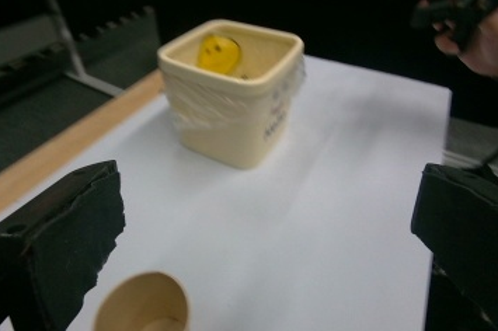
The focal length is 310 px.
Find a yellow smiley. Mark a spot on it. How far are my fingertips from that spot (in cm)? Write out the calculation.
Where the fingertips would meet: at (264, 183), depth ≈ 11.4 cm
Yellow smiley: at (219, 59), depth ≈ 49.4 cm
Forward = object depth - fingertip depth = 49.4 - 11.4 = 38.0 cm
Right of the fingertips ≈ -4.1 cm
Down from the fingertips ≈ -17.5 cm
Straight-line distance = sqrt(forward^2 + right^2 + down^2) = sqrt(38.0^2 + (-4.1)^2 + (-17.5)^2) = 42.0 cm
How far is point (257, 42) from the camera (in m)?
0.471
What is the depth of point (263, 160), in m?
0.465
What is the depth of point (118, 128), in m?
0.531
